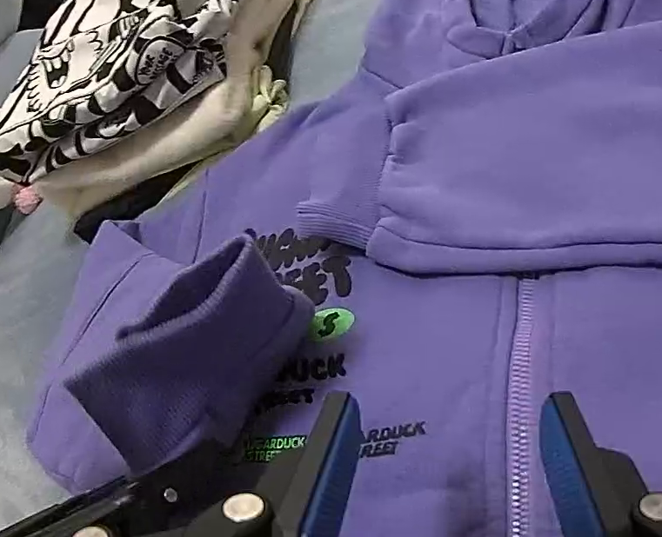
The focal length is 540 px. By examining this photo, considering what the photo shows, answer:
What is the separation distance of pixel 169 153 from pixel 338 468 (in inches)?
15.53

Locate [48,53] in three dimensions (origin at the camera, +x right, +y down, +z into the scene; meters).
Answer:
(-0.303, -0.214, 0.463)

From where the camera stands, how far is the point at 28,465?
376mm

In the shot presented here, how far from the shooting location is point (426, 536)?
0.552ft

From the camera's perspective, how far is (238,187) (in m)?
0.37

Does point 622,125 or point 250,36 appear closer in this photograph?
point 622,125

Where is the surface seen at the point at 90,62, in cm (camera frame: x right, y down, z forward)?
(-23.9, -19.1, 44.6)

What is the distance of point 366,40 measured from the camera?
0.36 m

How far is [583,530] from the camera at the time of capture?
0.236 feet

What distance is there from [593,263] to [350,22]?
357 mm

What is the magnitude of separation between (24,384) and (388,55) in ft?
1.45

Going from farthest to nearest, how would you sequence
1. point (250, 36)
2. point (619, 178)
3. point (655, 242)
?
point (250, 36)
point (619, 178)
point (655, 242)

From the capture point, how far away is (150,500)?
159 mm

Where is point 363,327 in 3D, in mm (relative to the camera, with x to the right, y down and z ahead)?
(15, 27, 248)

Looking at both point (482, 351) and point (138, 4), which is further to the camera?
point (138, 4)

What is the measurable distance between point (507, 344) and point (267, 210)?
19.6 centimetres

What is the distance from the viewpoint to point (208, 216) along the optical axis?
37.2cm

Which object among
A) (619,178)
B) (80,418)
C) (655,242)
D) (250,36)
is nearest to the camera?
(655,242)

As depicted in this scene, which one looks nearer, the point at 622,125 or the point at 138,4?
the point at 622,125

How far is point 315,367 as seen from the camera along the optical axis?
0.25m

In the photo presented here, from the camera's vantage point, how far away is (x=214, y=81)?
0.40m

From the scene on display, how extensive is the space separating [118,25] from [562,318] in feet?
1.53

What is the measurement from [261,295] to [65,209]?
0.40 meters
